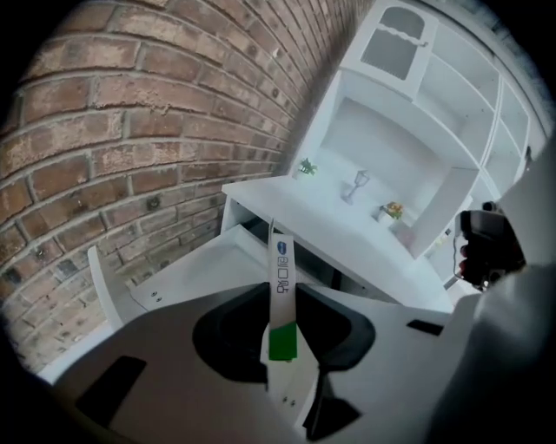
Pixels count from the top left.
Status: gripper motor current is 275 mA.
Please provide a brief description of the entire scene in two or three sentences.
A gripper holds a slim item in front of a white desk with an open drawer and shelving above it. Small decorations, including potted plants, stand on the desktop. A brick wall rises beside the furniture.
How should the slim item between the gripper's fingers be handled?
Grip gently to avoid crushing it.
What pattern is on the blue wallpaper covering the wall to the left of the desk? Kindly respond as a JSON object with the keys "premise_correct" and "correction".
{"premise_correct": false, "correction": "The wall to the left of the desk is not covered in blue wallpaper; it has a reddish-brown brick surface."}
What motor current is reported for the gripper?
The reported gripper motor current is 275 mA.
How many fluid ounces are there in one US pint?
16 US fluid ounces
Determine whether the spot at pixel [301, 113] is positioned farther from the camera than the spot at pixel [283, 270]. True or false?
true
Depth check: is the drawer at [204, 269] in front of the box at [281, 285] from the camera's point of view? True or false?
false
